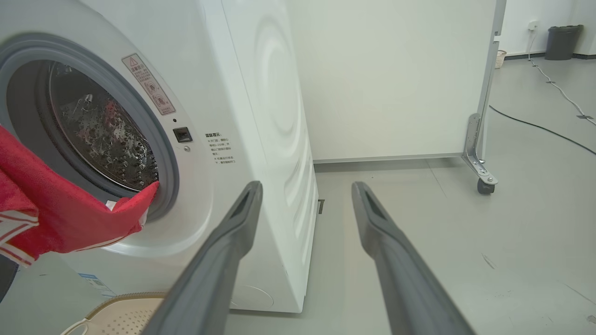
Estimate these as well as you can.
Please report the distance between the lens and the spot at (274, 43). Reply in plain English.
Measured from the camera, the spot at (274, 43) is 43.0 cm away.

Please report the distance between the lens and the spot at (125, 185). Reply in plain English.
Measured from the camera, the spot at (125, 185) is 48.9 cm away.

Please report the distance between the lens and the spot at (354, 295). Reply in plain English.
Measured from the camera, the spot at (354, 295) is 55.5 cm away.

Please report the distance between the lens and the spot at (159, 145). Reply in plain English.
Measured from the camera, the spot at (159, 145) is 32.7 cm away.

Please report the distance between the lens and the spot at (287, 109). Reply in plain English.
Measured from the camera, the spot at (287, 109) is 50.0 cm away.

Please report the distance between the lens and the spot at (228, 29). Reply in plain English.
Measured from the camera, the spot at (228, 29) is 26.2 cm away.

